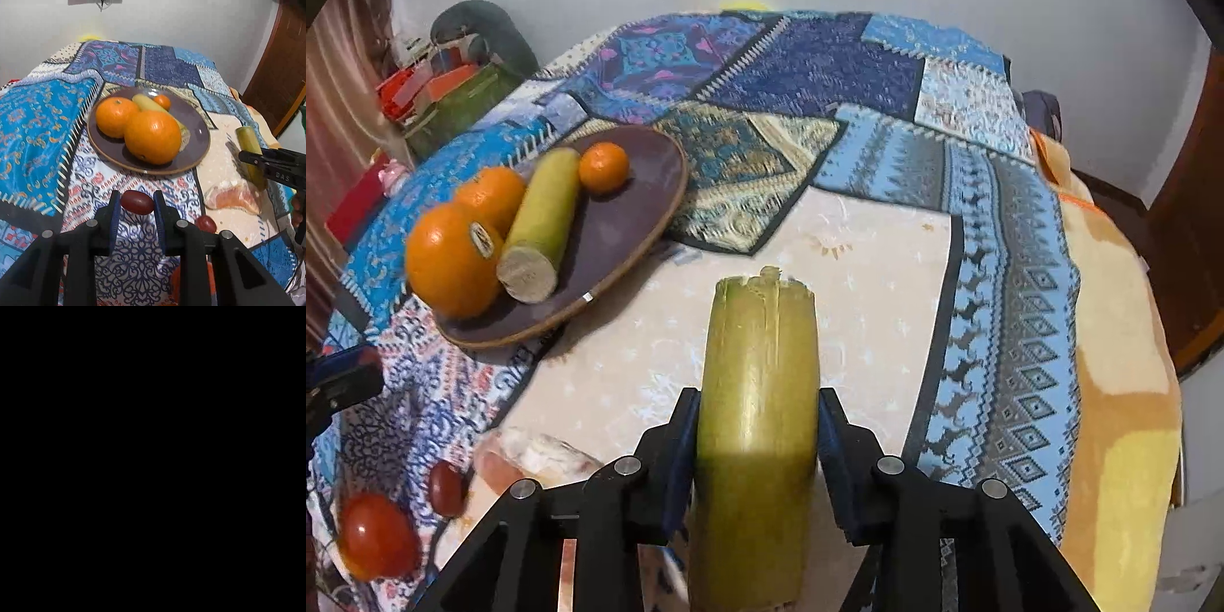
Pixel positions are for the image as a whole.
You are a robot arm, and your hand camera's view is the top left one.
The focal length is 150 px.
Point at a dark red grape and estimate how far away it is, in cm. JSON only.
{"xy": [137, 203], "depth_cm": 11.3}
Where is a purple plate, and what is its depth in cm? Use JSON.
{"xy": [198, 136], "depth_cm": 22.8}
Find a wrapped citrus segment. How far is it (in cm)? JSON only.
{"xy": [232, 198], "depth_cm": 16.7}
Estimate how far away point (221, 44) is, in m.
1.100
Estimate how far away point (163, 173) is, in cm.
16.9
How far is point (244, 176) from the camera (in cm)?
20.6
